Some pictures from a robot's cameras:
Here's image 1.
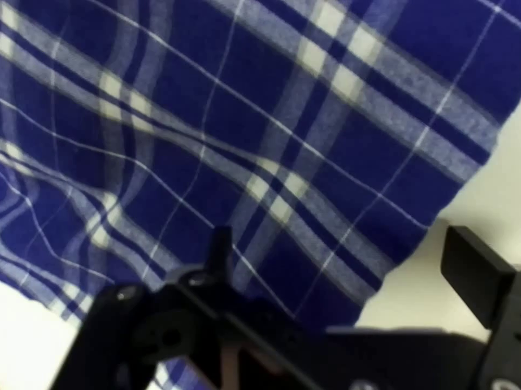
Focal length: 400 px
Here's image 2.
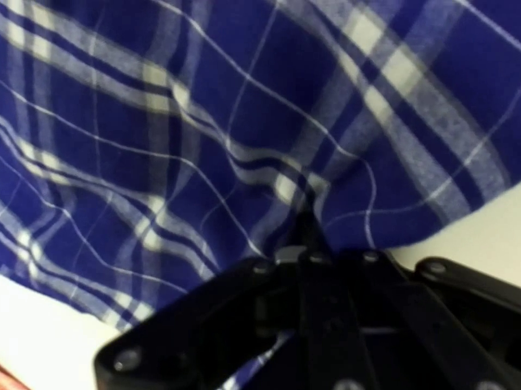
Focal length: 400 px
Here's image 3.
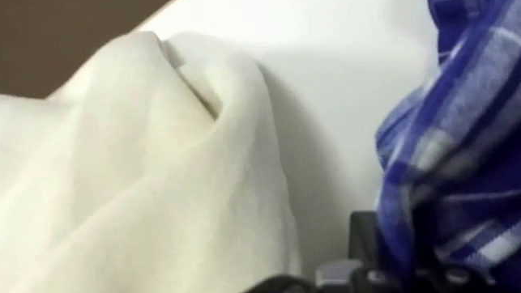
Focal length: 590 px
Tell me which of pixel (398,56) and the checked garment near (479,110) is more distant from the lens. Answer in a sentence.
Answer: Of the two, pixel (398,56) and the checked garment near (479,110), the farther is pixel (398,56).
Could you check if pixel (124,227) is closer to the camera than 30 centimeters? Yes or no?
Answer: Yes.
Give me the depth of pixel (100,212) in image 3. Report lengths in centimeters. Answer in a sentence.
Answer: Pixel (100,212) in image 3 lies at roughly 20.8 centimeters from the camera.
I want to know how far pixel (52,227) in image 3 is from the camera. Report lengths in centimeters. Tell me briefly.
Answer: Pixel (52,227) in image 3 is at a depth of 23.4 centimeters.
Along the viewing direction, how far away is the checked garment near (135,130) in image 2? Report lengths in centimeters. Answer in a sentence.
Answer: The distance between the lens and the checked garment near (135,130) in image 2 is 17.0 centimeters.
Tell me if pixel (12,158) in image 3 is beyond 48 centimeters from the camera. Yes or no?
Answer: No.
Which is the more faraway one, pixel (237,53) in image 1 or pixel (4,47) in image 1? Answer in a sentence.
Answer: Between pixel (237,53) in image 1 and pixel (4,47) in image 1, the greater distance from the camera belongs to pixel (4,47) in image 1.
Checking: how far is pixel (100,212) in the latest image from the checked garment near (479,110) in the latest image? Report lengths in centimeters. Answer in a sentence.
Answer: A string stretched from pixel (100,212) in the latest image to the checked garment near (479,110) in the latest image would measure 12.9 centimeters.
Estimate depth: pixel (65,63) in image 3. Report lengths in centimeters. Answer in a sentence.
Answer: The range from the camera to pixel (65,63) in image 3 is 187.8 centimeters.
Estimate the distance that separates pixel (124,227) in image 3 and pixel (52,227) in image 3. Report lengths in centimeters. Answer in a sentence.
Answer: The distance separating pixel (124,227) in image 3 and pixel (52,227) in image 3 is roughly 4.6 centimeters.
